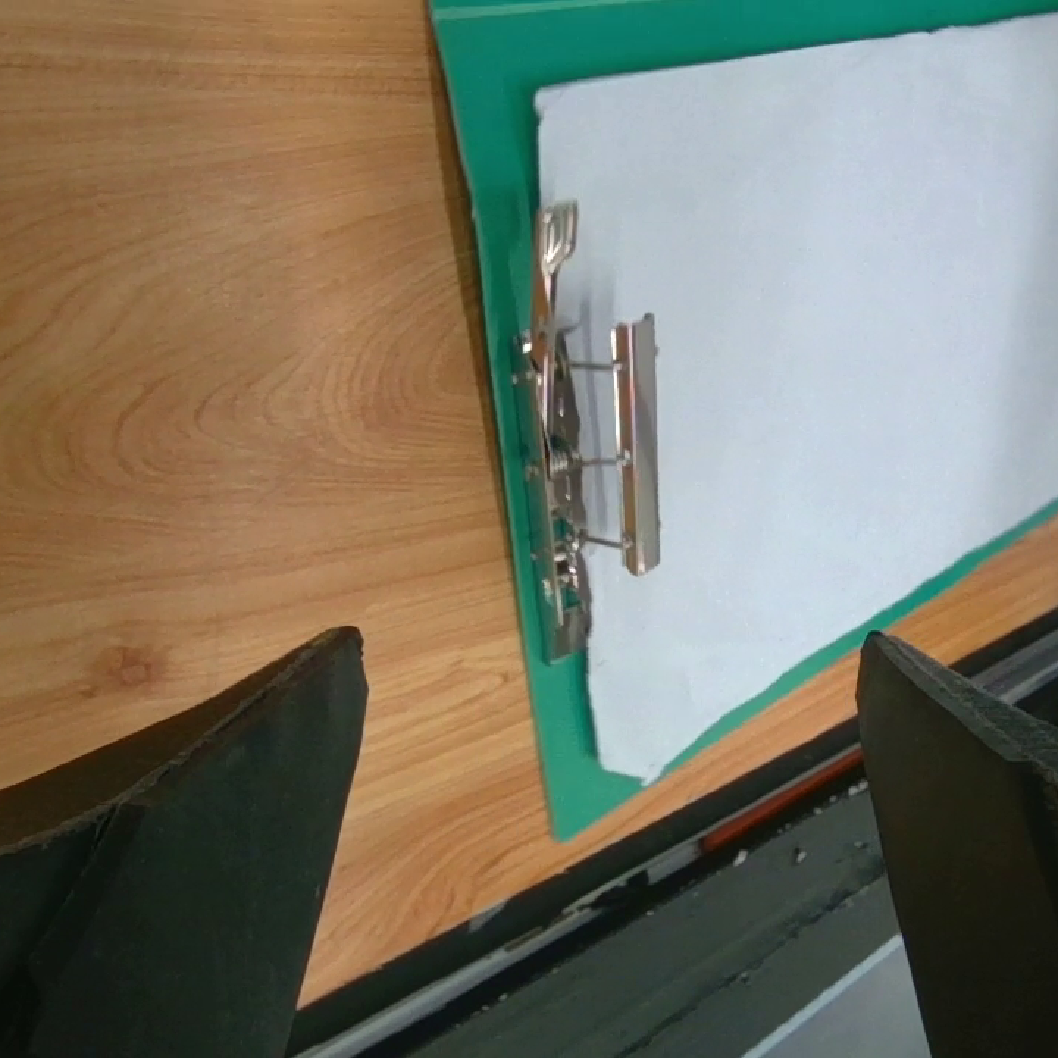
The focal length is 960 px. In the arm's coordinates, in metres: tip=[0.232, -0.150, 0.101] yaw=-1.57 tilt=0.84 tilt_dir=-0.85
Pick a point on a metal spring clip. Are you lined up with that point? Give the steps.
Metal spring clip: at (641, 451)
Spot straight below the gripper: (341, 501)
Gap right in the image ≈ 0.082 m
Gap up in the image ≈ 0.000 m
Image right, in the arm's axes = (cos(yaw), sin(yaw)) = (cos(-1.57), sin(-1.57)) = (0.001, -1.000)
Image up, in the arm's axes = (-sin(yaw), cos(yaw)) = (1.000, 0.001)
Move = gap right × image right + gap up × image up = 0.082 × (0.001, -1.000) + 0.000 × (1.000, 0.001) = (0.000, -0.082) m
New position = tip + move = (0.232, -0.150) + (0.000, -0.082) = (0.232, -0.232) m
Length of the move = √(0.000² + (-0.082)²) = 0.082 m
Lined up (within 0.02 m)? 0.082 ≥ 0.02, so no
